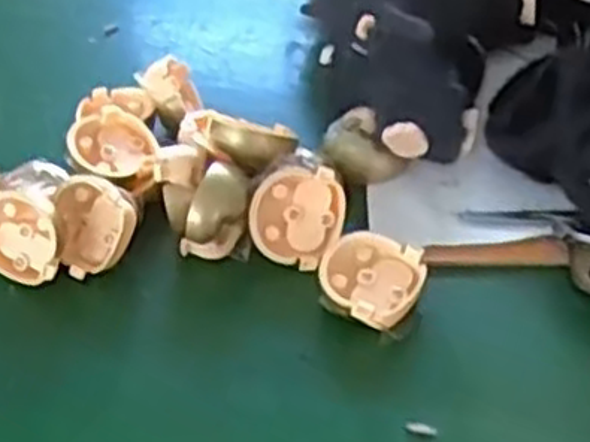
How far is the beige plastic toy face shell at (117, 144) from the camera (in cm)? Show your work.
Opposite edges: (66, 143), (158, 143)
Physical span ~ 5.1 cm
Apparent span = 158 - 66 = 92 px
Focal length ~ 1000 px
Depth = focal length * physical span / apparent span = 1000 * 5.1 / 92 = 55.4 cm
